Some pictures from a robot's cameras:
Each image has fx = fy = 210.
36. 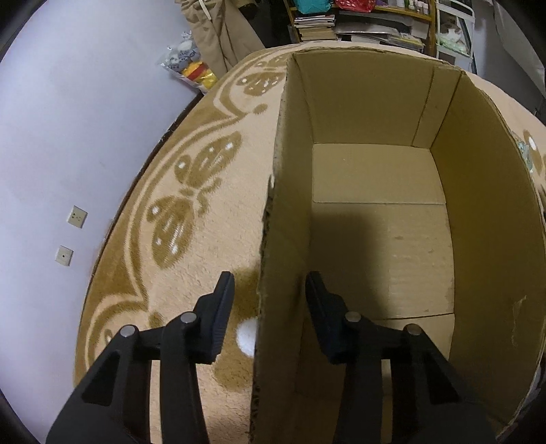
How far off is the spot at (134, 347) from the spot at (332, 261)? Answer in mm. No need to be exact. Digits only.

149

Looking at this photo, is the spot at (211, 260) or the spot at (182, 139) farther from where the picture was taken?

spot at (182, 139)

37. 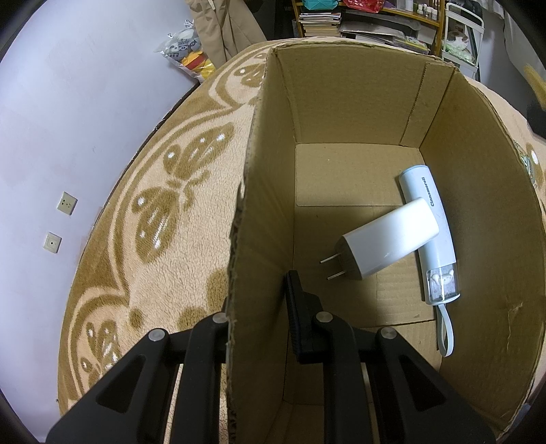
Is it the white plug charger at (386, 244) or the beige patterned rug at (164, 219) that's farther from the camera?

beige patterned rug

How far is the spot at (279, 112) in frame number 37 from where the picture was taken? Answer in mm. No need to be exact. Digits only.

120

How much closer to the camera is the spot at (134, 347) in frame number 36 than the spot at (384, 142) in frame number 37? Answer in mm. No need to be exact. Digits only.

121

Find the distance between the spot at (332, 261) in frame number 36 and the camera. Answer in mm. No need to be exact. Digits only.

165

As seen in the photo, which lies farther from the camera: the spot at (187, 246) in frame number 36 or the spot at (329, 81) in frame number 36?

spot at (187, 246) in frame number 36

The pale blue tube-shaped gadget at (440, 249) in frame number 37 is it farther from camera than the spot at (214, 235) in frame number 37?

No.

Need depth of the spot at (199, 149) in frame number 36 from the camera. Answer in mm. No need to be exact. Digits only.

288

